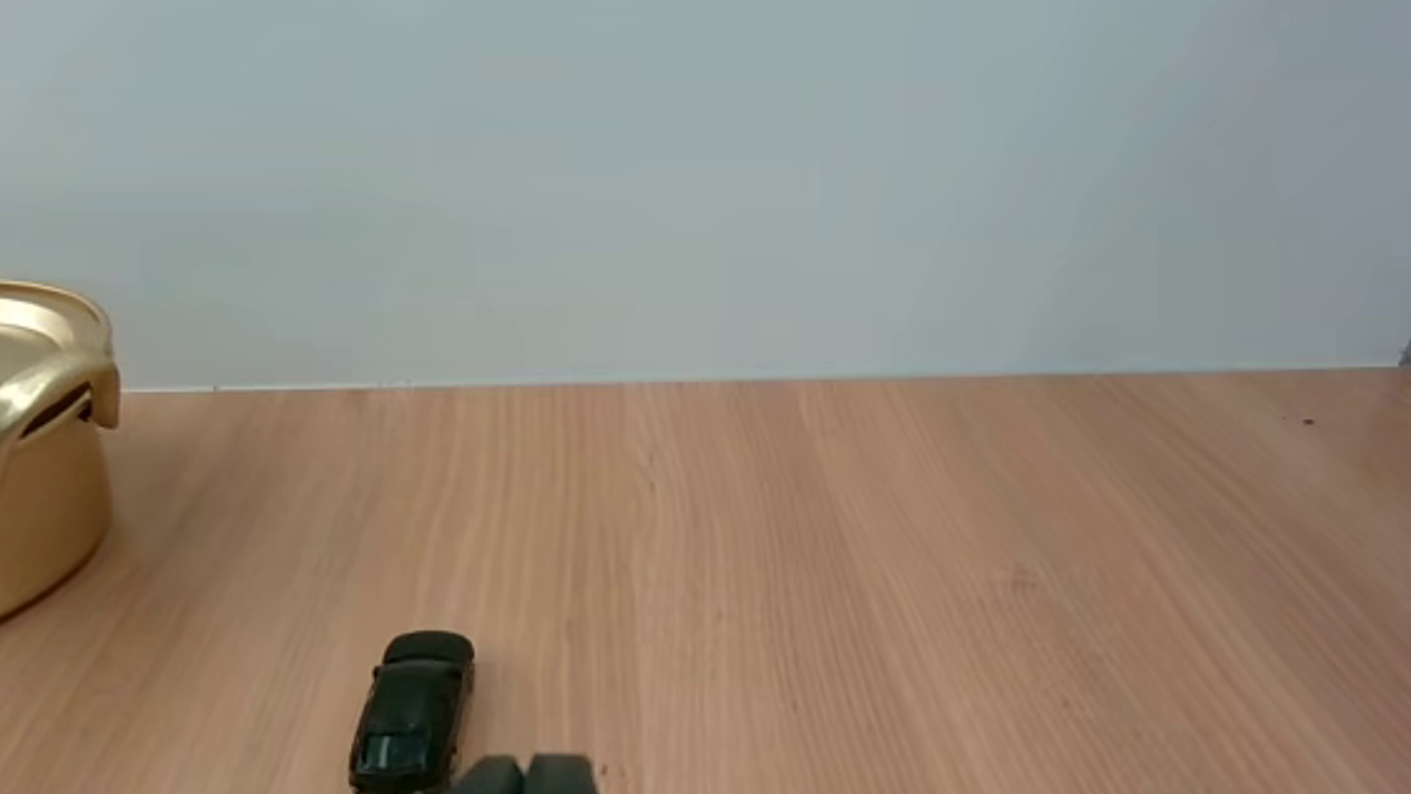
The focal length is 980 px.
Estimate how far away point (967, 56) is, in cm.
40.4
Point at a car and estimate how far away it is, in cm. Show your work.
Location: (410, 714)
Edge pixels: (364, 708), (457, 731)
Size in the image = √((457 − 364)² + (731 − 708)²) = 96 px
Actual size ≈ 2.7 cm
Distance from the camera = focal length × actual size ÷ size in the image = 980 × 2.7 ÷ 96 = 27.6 cm
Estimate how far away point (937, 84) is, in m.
0.410
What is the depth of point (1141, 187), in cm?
43.7
